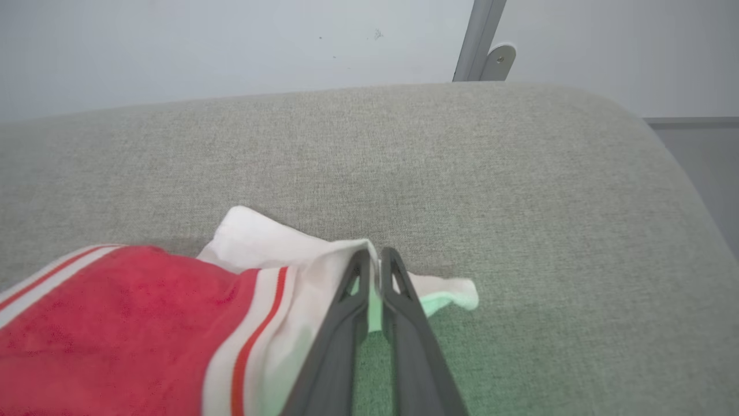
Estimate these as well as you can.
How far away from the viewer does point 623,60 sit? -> 46.8 cm.
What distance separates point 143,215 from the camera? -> 18.2 cm.
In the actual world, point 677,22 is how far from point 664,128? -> 33.9 cm.
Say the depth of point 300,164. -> 20.6 cm.
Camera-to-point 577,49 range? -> 43.8 cm.
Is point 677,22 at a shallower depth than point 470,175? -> Nope.
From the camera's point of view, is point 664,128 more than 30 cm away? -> Yep.
